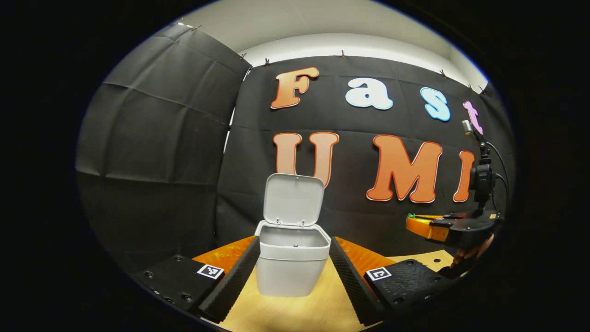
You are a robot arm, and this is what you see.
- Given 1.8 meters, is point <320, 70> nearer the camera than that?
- Yes.
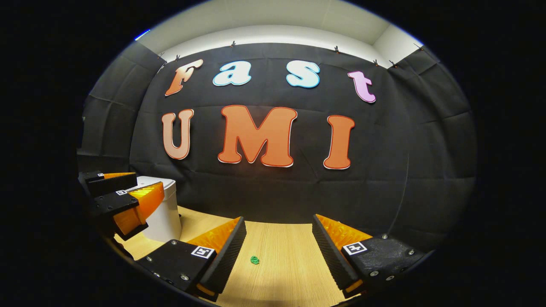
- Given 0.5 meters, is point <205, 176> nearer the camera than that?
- No.
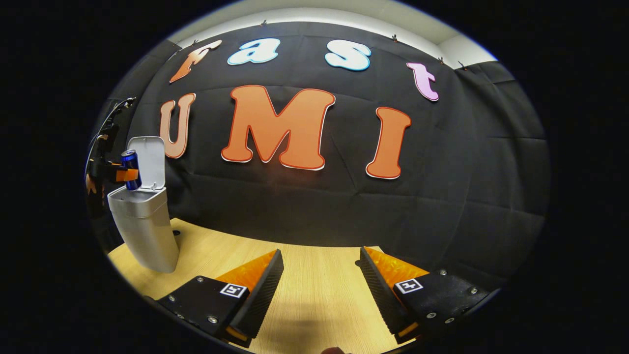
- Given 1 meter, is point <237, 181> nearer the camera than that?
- Yes.
